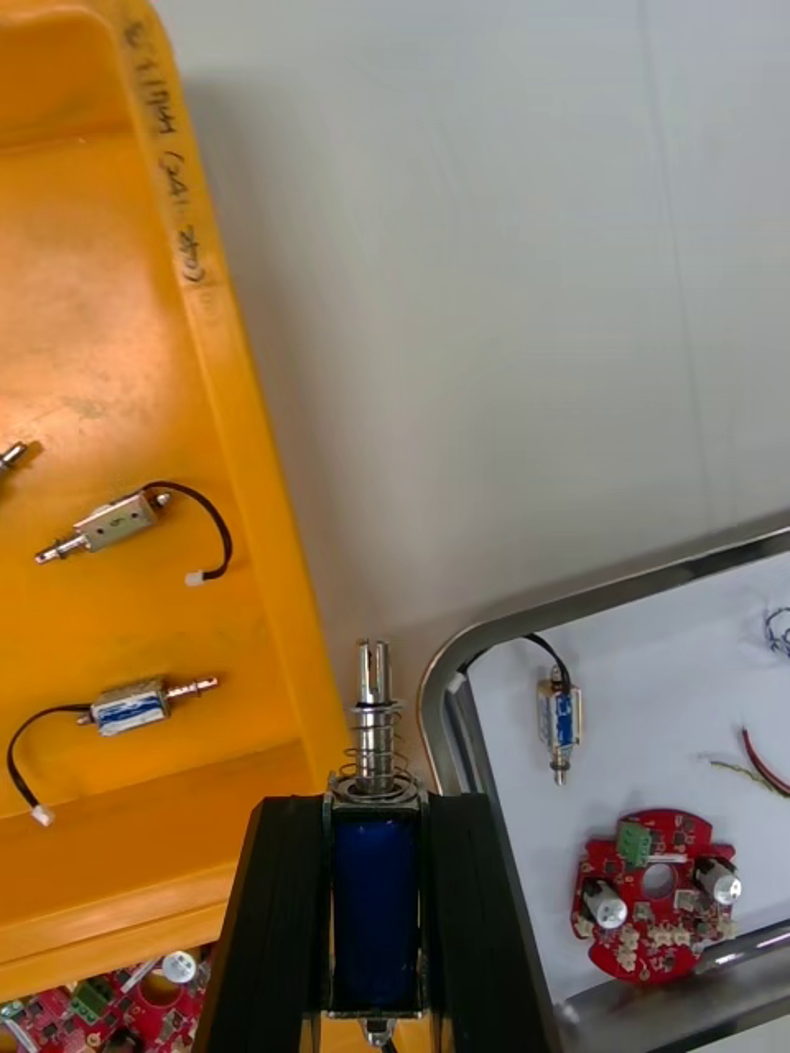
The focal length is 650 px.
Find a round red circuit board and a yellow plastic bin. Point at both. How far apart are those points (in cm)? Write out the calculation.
Round red circuit board: pixel (662, 930), depth ≈ 33.0 cm
Yellow plastic bin: pixel (122, 331), depth ≈ 26.0 cm
Difference in the image plane ≈ 38.2 cm
Depth difference = 33.0 - 26.0 = 7.0 cm
Straight-line distance = √(difference in the image plane² + depth difference²) = √(38.2² + 7.0²) = 38.8 cm
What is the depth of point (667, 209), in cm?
28.0
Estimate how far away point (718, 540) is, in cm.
31.0
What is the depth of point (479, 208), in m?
0.27
